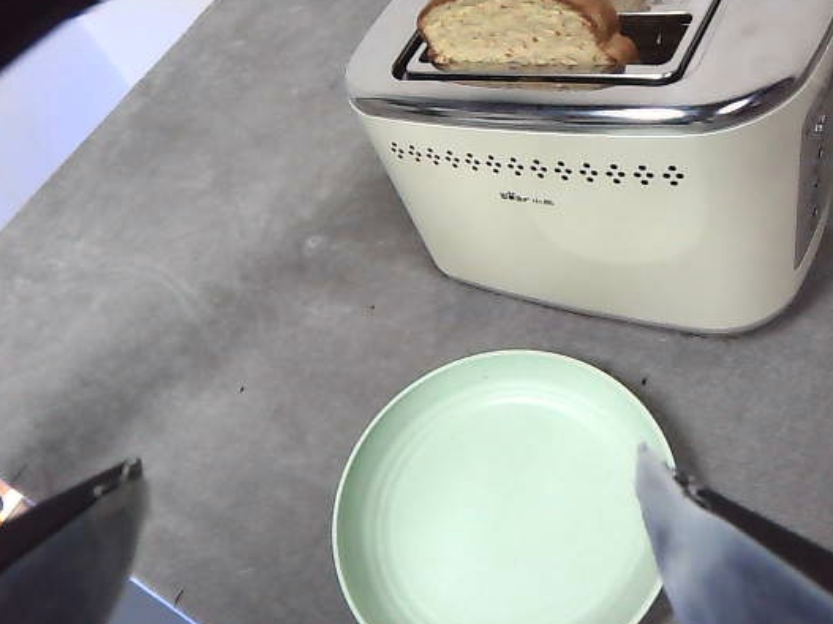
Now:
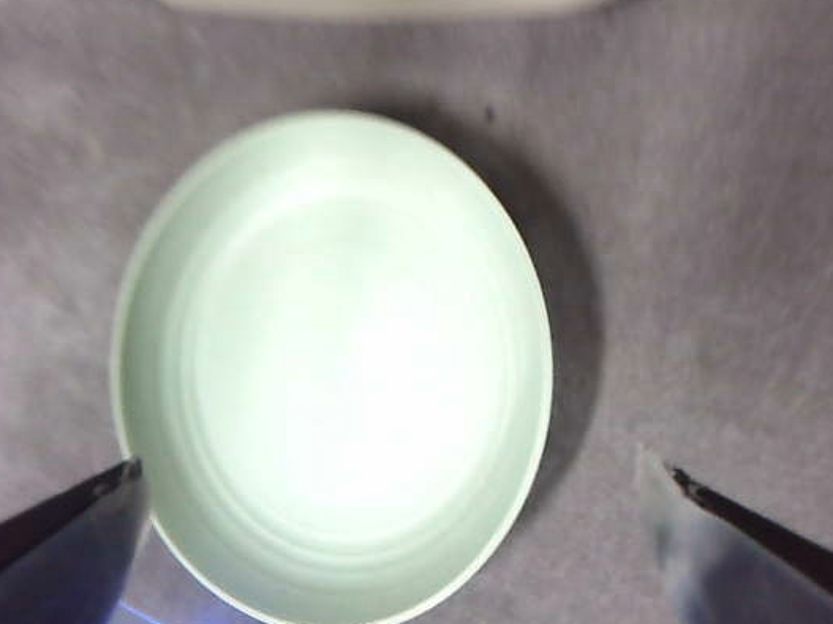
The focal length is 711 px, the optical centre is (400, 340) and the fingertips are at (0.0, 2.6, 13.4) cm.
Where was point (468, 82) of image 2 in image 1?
[632, 361]
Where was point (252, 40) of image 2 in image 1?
[489, 308]
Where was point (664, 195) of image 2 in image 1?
[755, 449]
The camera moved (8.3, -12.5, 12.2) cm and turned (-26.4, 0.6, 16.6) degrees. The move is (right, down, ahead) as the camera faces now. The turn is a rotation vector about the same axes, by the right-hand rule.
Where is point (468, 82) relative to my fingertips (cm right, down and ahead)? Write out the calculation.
Same point in image 1: (632, 361)
Lens distortion: small
Corrected for the turn = (632, 361) rotated by (26.4, -0.6, -16.6) degrees = (596, -61)
Shift in y = -61 − 82 = -143 px
Pixels from centre = -61 − 340 = -401 px
Depth = (focal length × move down − pixels from centre × move ahead) / shift = (711 × (-12.5) − (-401) × 12.2) / (-143) = (-8887.5 − (-4892.2)) / (-143) = -3995.3 / (-143) = 27.9 cm
Right of the camera = (x − centre x) × depth / focal length = (468 − 400) × 27.9 / 711 = 2.7 cm
Down from the camera = (y − centre y) × depth / focal length = (82 − 340) × 27.9 / 711 = -10.1 cm
Offset = (right, down, depth) − fingertips = (2.7, -10.1, 27.9) − (0.0, 2.6, 13.4) = (2.7, -12.7, 14.5) cm
Would the fingertips close on that exact spot? no
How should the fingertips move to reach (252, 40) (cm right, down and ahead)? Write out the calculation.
Same point in image 1: (489, 308)
Lens distortion: small
Corrected for the turn = (489, 308) rotated by (26.4, -0.6, -16.6) degrees = (427, -77)
Shift in x = 427 − 252 = 175 px
Pixels from centre = 427 − 400 = 27 px
Depth = (focal length × move right − pixels from centre × move ahead) / shift = (711 × 8.3 − 27 × 12.2) / 175 = (5901.3 − 329.4) / 175 = 5571.9 / 175 = 31.8 cm
Right of the camera = (x − centre x) × depth / focal length = (252 − 400) × 31.8 / 711 = -6.6 cm
Down from the camera = (y − centre y) × depth / focal length = (40 − 340) × 31.8 / 711 = -13.4 cm
Offset = (right, down, depth) − fingertips = (-6.6, -13.4, 31.8) − (0.0, 2.6, 13.4) = (-6.6, -16.0, 18.4) cm
Would the fingertips close on that exact spot? no
